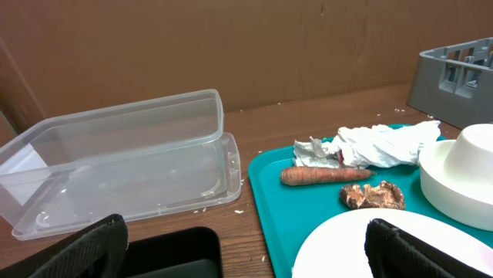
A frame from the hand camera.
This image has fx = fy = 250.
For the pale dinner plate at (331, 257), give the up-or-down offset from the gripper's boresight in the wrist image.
138 mm down

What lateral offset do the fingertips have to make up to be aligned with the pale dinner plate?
83 mm right

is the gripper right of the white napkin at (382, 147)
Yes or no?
no

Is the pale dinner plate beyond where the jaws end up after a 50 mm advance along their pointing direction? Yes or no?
yes

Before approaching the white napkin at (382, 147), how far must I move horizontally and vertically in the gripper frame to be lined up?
181 mm right, then 84 mm down

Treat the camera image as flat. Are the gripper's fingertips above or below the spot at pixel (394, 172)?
below

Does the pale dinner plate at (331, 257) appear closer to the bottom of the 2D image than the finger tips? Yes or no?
yes

